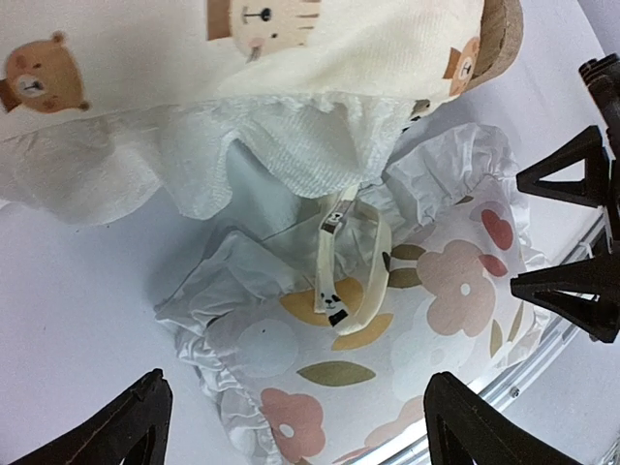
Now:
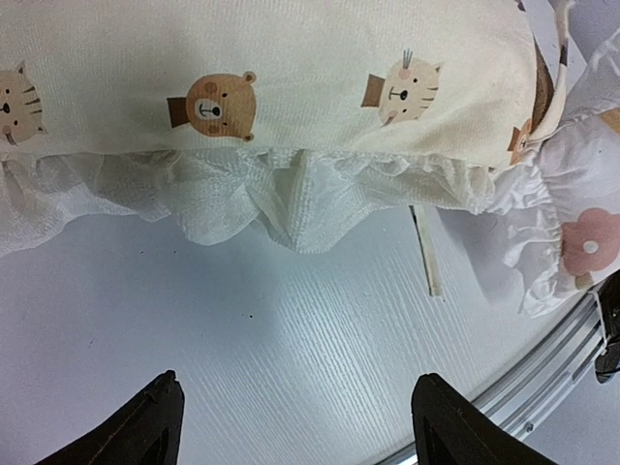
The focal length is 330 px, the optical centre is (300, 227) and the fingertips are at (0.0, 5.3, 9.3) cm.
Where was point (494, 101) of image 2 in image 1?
[421, 14]
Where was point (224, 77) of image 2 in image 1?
[30, 46]
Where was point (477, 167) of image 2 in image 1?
[394, 103]
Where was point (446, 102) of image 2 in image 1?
[342, 18]
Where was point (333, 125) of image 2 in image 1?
[183, 70]
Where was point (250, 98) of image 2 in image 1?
[69, 61]
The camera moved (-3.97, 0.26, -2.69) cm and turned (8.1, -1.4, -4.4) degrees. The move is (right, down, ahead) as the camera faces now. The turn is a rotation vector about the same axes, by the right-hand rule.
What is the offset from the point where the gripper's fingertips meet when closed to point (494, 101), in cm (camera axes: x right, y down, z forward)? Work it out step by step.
In image 1: (421, 14)
Lens distortion: too large to triangulate
Depth ≈ 11.9 cm
Right of the camera ≈ 8.4 cm
Down from the camera ≈ -5.5 cm
From the fingertips = (right, down, depth) - fingertips = (8.4, -5.5, 11.9) - (0.0, 5.3, 9.3) = (8.4, -10.8, 2.6) cm
If I closed now, would that point be between the fingertips? no
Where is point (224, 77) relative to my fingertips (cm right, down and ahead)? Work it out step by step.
In image 1: (30, 46)
Lens distortion: too large to triangulate
Depth ≈ 9.0 cm
Right of the camera ≈ -2.3 cm
Down from the camera ≈ -4.5 cm
From the fingertips = (right, down, depth) - fingertips = (-2.3, -4.5, 9.0) - (0.0, 5.3, 9.3) = (-2.3, -9.8, -0.3) cm
If I closed now, would that point be between the fingertips? no
